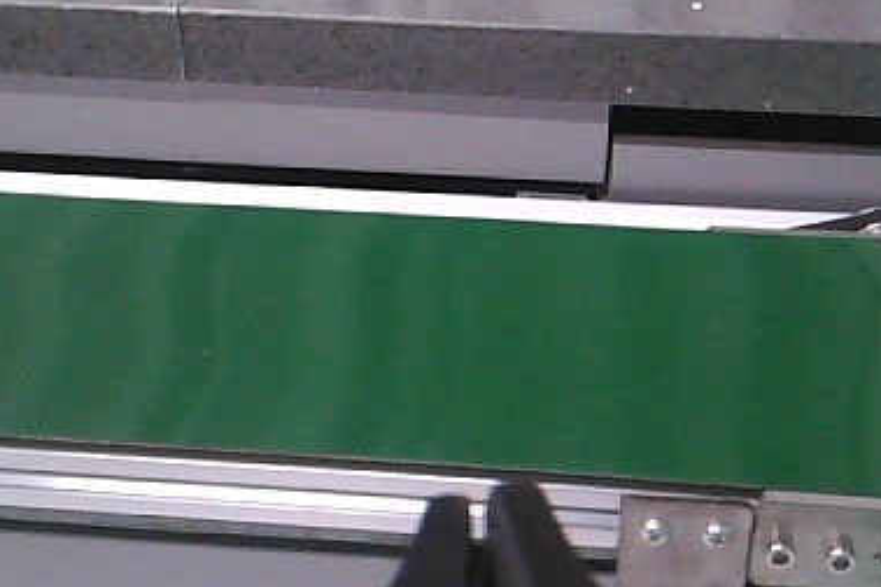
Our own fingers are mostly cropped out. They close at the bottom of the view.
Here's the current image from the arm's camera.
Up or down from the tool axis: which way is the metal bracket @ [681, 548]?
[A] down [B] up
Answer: A
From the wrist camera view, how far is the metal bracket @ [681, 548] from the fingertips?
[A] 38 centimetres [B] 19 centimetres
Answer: B
